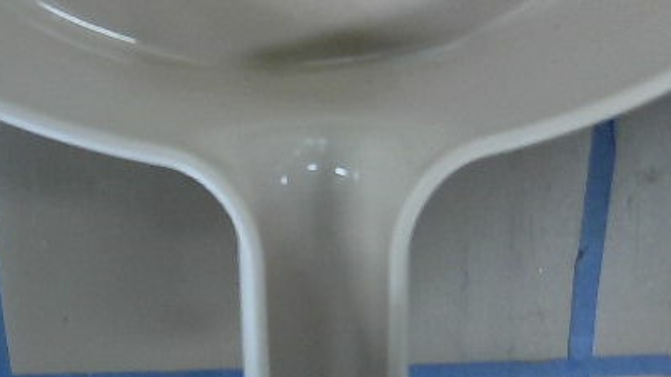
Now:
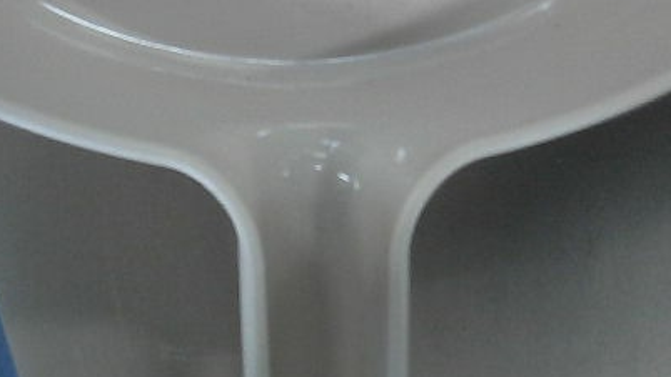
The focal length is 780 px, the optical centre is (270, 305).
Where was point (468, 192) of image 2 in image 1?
hidden
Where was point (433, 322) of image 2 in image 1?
hidden
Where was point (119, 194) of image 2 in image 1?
hidden
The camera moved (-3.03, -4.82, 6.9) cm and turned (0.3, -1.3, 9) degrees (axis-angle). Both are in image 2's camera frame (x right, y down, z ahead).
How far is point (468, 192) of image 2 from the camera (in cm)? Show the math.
Same point in image 1: hidden, so can't triangulate
Depth by eye: about 21.8 cm
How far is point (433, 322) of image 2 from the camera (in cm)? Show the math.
Same point in image 1: hidden, so can't triangulate
Depth by eye: about 22.9 cm
